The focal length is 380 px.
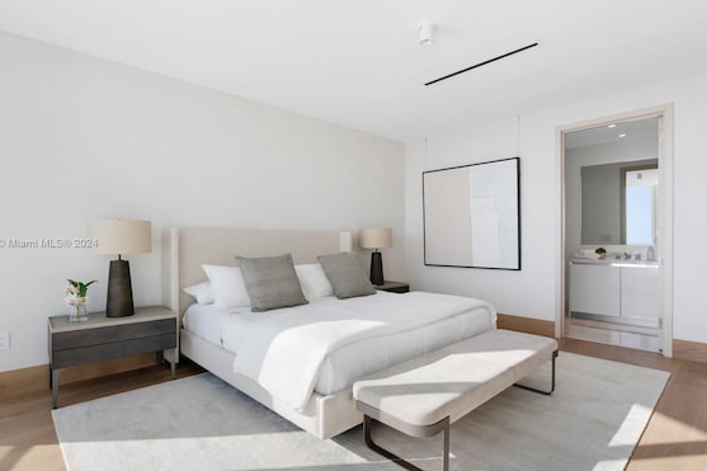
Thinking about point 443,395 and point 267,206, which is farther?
point 267,206

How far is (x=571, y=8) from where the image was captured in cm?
255

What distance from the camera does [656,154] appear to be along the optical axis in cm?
546

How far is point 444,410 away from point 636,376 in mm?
2379

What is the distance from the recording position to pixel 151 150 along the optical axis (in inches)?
133

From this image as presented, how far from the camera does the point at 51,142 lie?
2.87m

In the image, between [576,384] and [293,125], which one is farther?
[293,125]

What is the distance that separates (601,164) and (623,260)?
1.57m

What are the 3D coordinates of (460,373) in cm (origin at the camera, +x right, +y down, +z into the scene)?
(58, 75, 208)

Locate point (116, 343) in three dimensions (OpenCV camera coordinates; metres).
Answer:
(-1.72, 0.78, 2.68)

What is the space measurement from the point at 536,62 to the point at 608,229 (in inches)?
145

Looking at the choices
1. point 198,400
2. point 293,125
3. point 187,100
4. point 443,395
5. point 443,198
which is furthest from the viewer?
point 443,198

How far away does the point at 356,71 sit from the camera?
3434 mm

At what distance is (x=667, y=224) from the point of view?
3744 mm

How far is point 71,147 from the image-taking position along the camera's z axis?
2960 mm

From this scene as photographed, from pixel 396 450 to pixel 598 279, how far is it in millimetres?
4560

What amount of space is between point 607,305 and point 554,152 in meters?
2.33

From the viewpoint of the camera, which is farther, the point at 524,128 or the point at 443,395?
the point at 524,128

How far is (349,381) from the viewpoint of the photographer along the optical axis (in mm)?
2075

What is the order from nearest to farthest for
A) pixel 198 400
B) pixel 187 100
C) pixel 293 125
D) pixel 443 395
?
pixel 443 395 < pixel 198 400 < pixel 187 100 < pixel 293 125

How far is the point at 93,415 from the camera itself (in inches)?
93.3

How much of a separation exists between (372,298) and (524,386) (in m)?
1.41

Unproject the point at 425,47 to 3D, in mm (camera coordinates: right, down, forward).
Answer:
(560, -1465, 3034)
